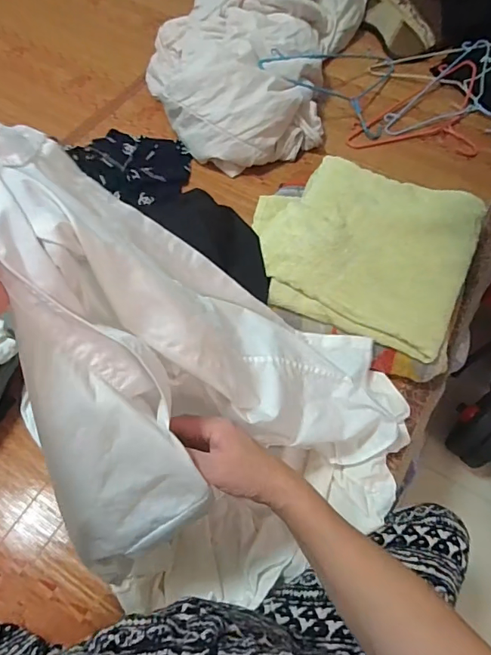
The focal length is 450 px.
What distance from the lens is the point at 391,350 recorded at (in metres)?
0.694

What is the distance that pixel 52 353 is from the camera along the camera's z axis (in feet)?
1.090

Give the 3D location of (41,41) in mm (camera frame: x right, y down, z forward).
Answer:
(-504, -706, 1101)

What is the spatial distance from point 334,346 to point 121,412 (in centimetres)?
41.3

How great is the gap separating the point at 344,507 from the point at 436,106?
0.922m

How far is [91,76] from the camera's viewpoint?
42.14 inches

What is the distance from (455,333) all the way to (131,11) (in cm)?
114.4

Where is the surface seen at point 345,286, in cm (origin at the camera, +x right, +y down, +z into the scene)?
(15.6, -6.3, 70.5)

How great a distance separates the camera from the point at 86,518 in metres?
0.401

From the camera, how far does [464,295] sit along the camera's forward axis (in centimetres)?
80.7

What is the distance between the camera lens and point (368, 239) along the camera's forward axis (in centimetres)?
74.7

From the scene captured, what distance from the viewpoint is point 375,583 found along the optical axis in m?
0.369

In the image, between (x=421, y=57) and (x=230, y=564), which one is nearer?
(x=230, y=564)

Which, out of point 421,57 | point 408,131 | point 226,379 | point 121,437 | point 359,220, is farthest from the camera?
point 421,57

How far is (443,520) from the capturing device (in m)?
0.600

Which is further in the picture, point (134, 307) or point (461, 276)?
point (461, 276)

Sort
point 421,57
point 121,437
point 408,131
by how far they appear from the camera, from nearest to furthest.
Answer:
point 121,437
point 408,131
point 421,57

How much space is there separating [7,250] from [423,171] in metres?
0.900

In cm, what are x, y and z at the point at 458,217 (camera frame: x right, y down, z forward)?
(36.3, -18.6, 77.5)

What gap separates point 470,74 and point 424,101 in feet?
0.426

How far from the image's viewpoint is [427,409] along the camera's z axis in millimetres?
723

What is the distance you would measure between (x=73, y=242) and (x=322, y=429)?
404 millimetres

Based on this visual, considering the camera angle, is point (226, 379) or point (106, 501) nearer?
point (106, 501)
